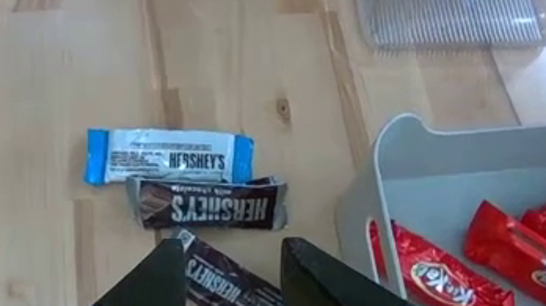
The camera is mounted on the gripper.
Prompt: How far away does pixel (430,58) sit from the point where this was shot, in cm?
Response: Its depth is about 34.7 centimeters.

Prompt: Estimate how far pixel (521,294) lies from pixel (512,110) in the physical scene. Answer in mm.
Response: It's about 114 millimeters.

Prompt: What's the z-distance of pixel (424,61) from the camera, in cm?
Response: 34.5 centimeters.

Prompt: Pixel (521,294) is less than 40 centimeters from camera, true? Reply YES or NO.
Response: YES

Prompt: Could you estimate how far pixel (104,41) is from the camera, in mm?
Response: That's 311 millimeters.

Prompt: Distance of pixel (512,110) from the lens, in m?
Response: 0.343 meters or so.

